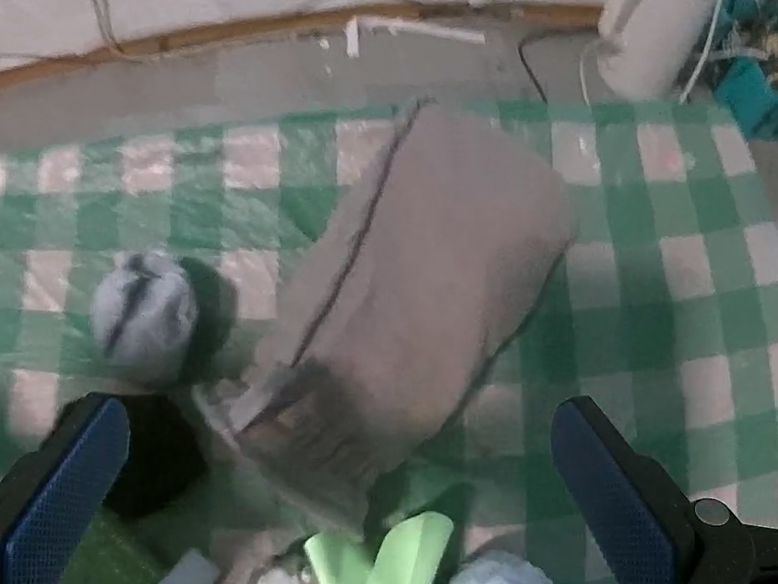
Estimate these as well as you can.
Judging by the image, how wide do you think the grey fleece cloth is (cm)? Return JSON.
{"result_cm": 9.6}
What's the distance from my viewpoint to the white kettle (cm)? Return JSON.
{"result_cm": 55.5}
